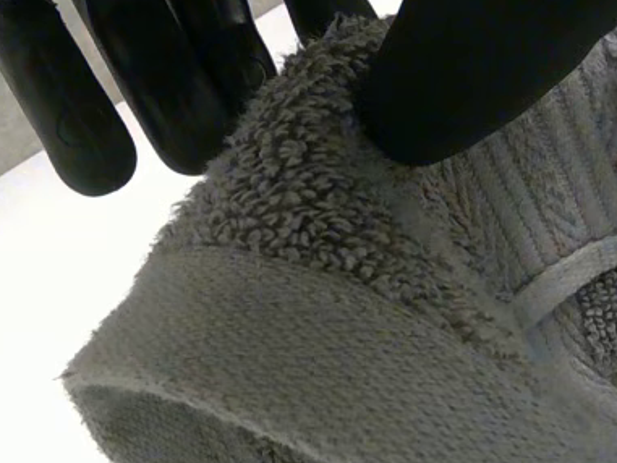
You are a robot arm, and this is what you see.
(1) How far from the camera would you say the point at (59, 5) is?
Solution: 55.3 cm
(2) Looking at this photo, what's the depth of the point at (31, 164)?
Solution: 58.4 cm
(3) Give the depth of the point at (60, 214) relative to the camera.
Solution: 44.2 cm
(4) camera distance: the point at (20, 217) less than the point at (34, 254)? True or false?
Solution: False
(5) How far is the point at (25, 292) from me, looking through this camera?
Solution: 37.2 cm
